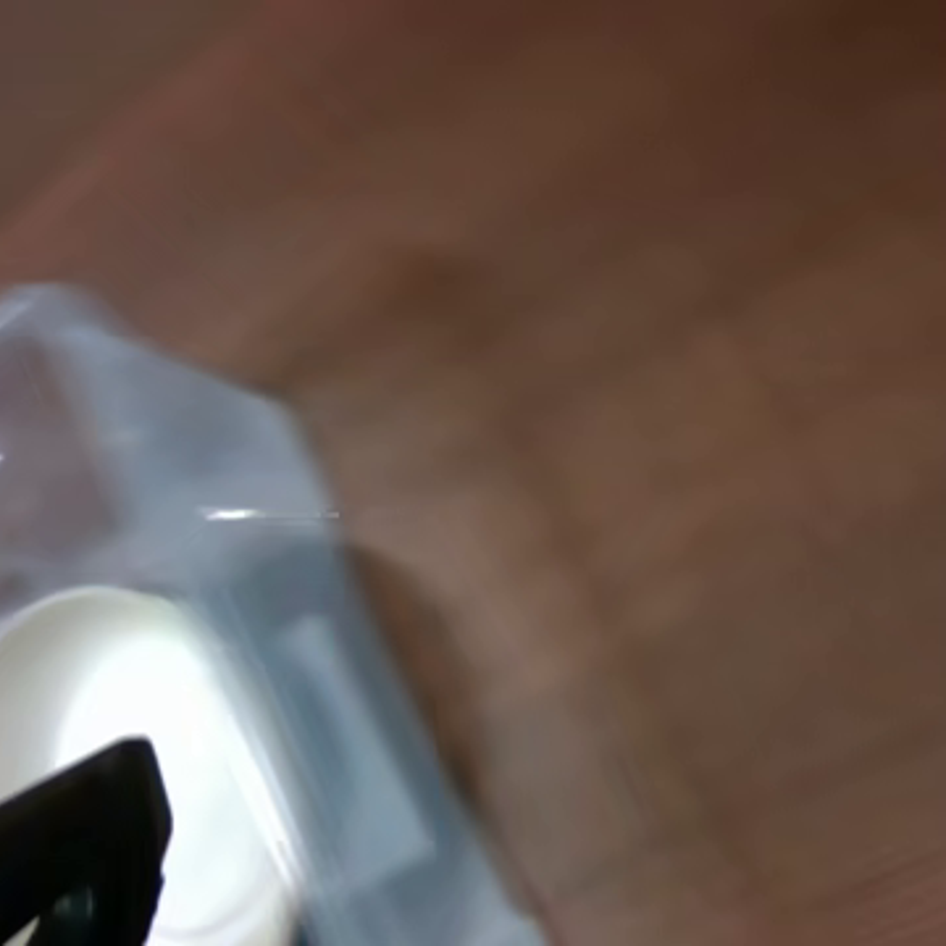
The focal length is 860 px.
Identify whether the container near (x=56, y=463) is left or right of the gripper in the image.
Left.
Depth reading at the container? A rough figure will do. Say it as you would aloud.
Thirty-eight centimetres.
